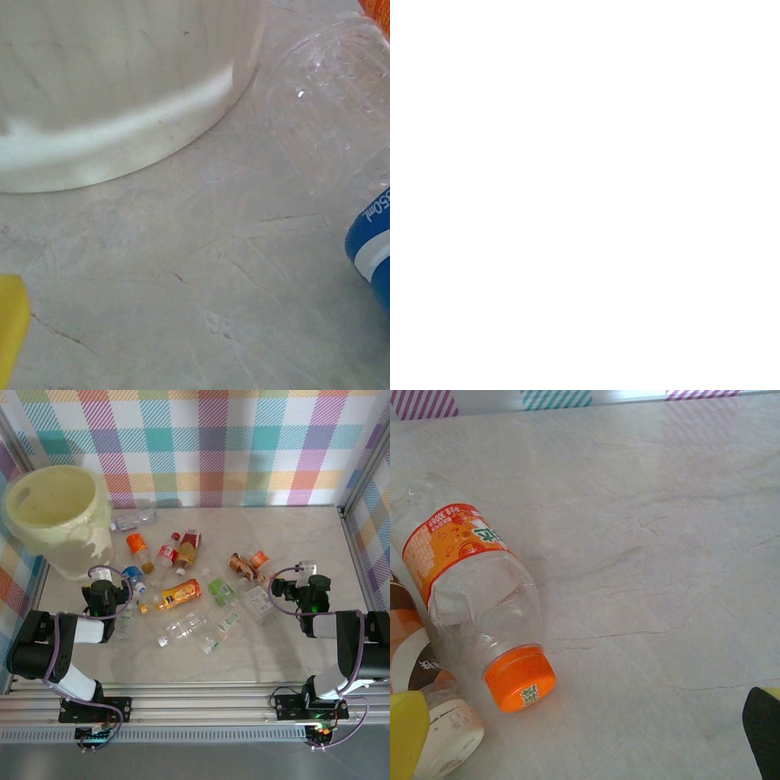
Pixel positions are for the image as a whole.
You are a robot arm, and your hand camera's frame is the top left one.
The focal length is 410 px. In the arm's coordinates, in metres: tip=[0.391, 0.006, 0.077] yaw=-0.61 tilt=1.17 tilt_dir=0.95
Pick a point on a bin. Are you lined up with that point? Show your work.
Bin: pixel (78, 26)
Spot straight below the gripper: (227, 361)
Gap right in the image ≈ -0.044 m
Gap up in the image ≈ 0.068 m
Image right, in the arm's axes = (cos(yaw), sin(yaw)) = (cos(-0.61), sin(-0.61)) = (0.820, -0.573)
Image up, in the arm's axes = (-sin(yaw), cos(yaw)) = (0.573, 0.820)
Move = gap right · image right + gap up · image up = -0.044 · (0.820, -0.573) + 0.068 · (0.573, 0.820) = (0.003, 0.081) m
New position = tip + move = (0.391, 0.006) + (0.003, 0.081) = (0.394, 0.087) m
Distance to move = √(0.003² + 0.081²) = 0.081 m
Lined up (within 0.02 m)? 0.081 ≥ 0.02, so no
